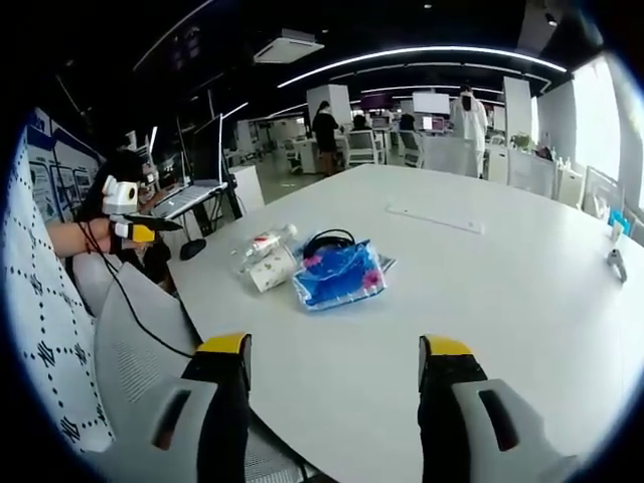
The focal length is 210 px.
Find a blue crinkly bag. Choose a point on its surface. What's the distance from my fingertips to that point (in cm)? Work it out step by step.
Where the fingertips would meet: pixel (349, 332), depth: about 12.8 cm
Blue crinkly bag: pixel (336, 277), depth: about 33.2 cm
Forward = object depth - fingertip depth = 33.2 - 12.8 = 20.4 cm
Right of the fingertips: about -0.3 cm
Down from the fingertips: about -0.5 cm
Straight-line distance = sqrt(forward^2 + right^2 + down^2) = sqrt(20.4^2 + (-0.3)^2 + (-0.5)^2) = 20.4 cm
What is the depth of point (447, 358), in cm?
7.0
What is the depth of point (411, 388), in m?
0.199
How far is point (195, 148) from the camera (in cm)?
72.4
